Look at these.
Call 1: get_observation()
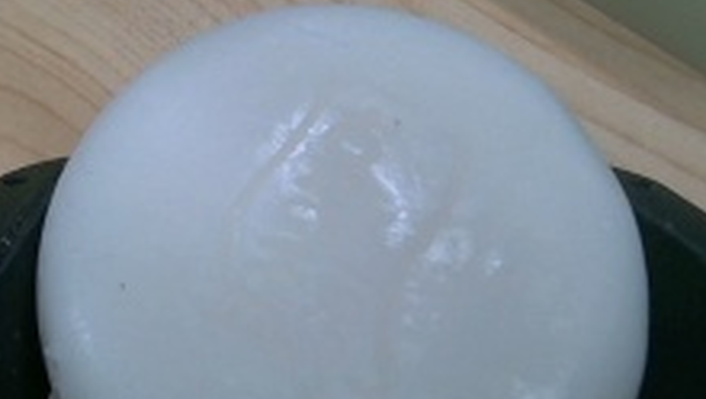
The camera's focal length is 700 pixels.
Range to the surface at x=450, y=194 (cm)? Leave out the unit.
7.0
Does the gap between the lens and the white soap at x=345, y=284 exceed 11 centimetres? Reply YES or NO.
NO
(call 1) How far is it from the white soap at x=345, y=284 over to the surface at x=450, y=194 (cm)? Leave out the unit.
1.4
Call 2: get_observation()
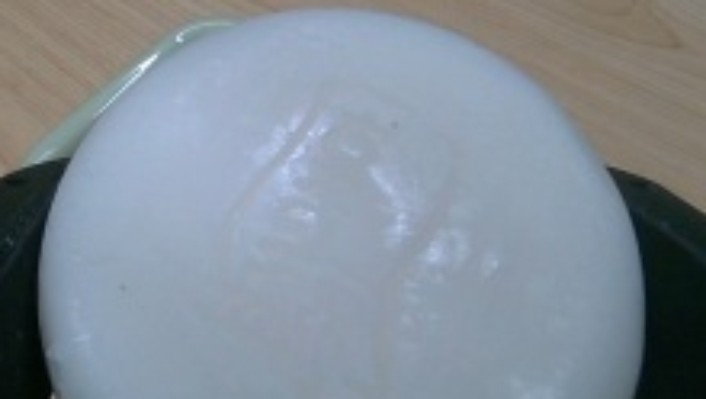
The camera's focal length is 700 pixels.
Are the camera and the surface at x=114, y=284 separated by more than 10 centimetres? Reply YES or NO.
NO
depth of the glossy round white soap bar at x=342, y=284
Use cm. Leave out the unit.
6.7
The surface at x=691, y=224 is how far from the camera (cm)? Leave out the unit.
8.4
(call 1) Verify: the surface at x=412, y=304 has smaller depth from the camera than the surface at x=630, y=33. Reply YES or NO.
YES
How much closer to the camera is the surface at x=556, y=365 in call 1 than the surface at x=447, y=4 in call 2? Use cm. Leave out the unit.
18.1
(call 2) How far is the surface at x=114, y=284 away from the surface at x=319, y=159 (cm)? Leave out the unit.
2.4
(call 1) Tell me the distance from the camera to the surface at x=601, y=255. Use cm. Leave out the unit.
7.1
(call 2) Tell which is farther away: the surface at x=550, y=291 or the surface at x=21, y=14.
surface at x=21, y=14
